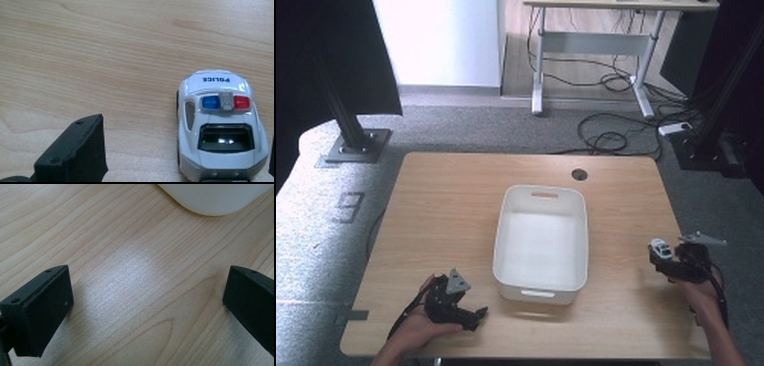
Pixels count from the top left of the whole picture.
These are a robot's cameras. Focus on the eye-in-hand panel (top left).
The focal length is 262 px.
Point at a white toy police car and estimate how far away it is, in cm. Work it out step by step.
Location: (220, 131)
Opposite edges: (180, 130), (264, 128)
Apparent size = sqrt((264 - 180)^2 + (130 - 128)^2) = 84 px
Actual size ≈ 3.7 cm
Depth = focal length * actual size / apparent size = 262 * 3.7 / 84 = 11.5 cm
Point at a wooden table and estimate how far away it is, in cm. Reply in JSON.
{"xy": [93, 46], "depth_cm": 18.2}
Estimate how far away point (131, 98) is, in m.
0.160
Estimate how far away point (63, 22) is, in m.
0.195
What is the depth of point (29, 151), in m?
0.145
